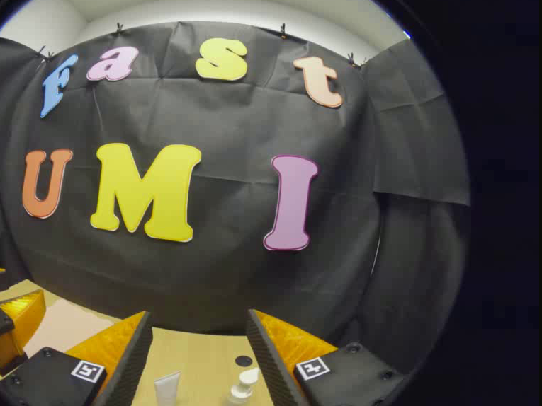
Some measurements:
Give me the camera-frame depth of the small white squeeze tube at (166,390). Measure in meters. 0.253m.
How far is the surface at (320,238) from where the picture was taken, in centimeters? 77.4cm.
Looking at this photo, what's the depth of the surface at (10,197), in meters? 0.508m.
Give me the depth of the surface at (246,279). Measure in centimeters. 69.8cm.
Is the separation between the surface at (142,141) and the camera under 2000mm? Yes.
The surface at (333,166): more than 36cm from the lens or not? Yes.
